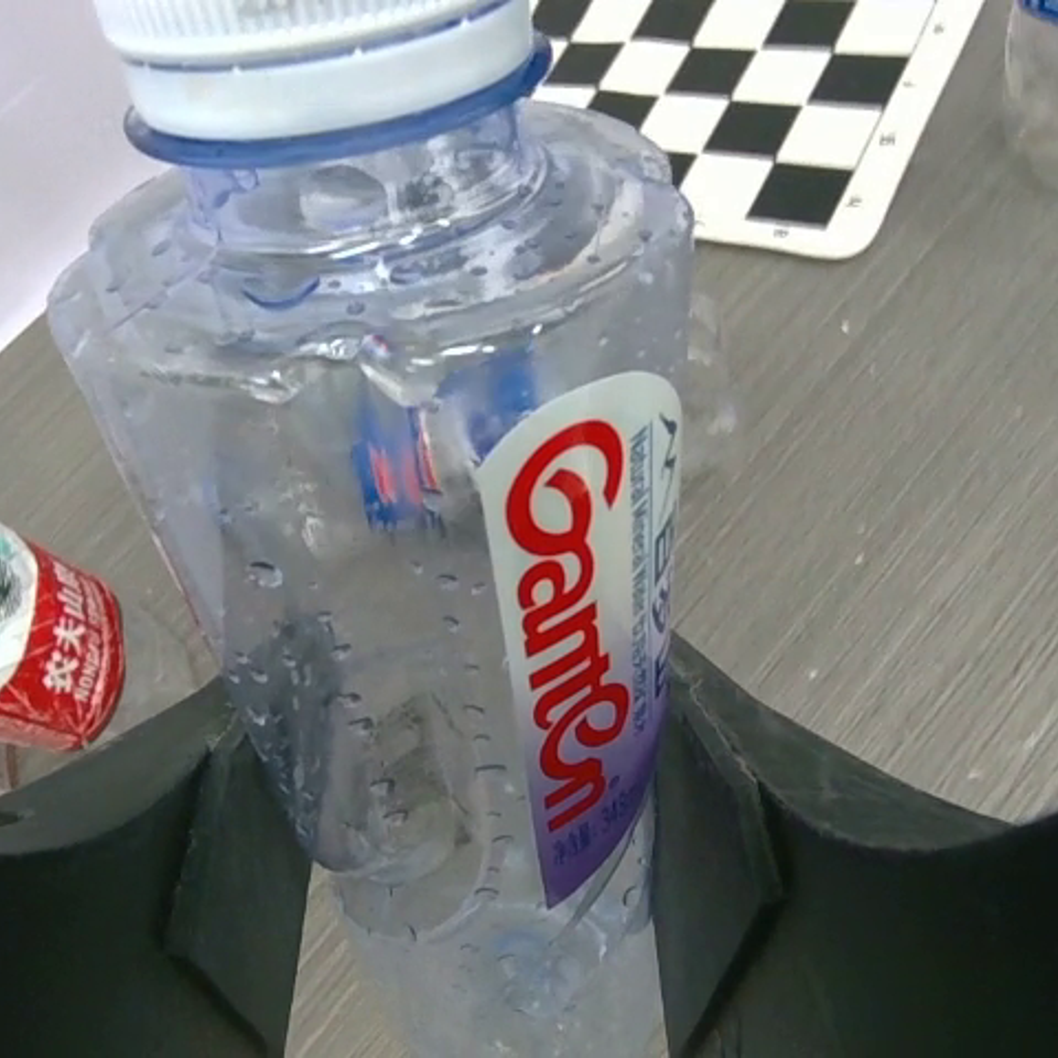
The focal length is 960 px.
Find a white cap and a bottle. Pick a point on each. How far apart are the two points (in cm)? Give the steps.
White cap: at (250, 71), depth: about 6.1 cm
Bottle: at (366, 318), depth: about 6.5 cm
Offset in the image plane: about 1.6 cm
Depth offset = 6.5 - 6.1 = 0.4 cm
Total distance = sqrt(offset in the image plane^2 + depth offset^2) = sqrt(1.6^2 + 0.4^2) = 1.6 cm
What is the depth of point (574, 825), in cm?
10.0
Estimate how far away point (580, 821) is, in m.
0.100
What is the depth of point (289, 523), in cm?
7.1
